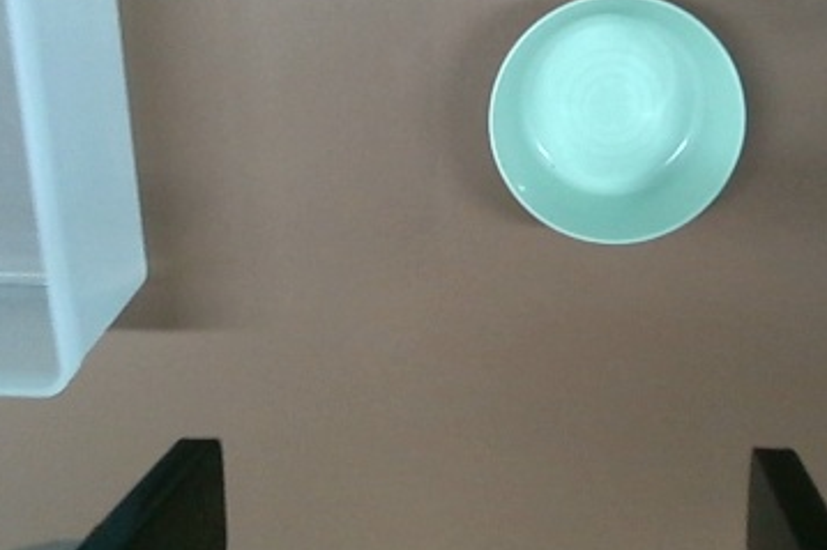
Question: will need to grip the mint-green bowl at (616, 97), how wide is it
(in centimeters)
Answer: The real-world width of the mint-green bowl at (616, 97) is close to 12.5 cm.

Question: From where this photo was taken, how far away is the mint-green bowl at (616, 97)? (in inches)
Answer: The mint-green bowl at (616, 97) lies at roughly 18.1 in from the camera.

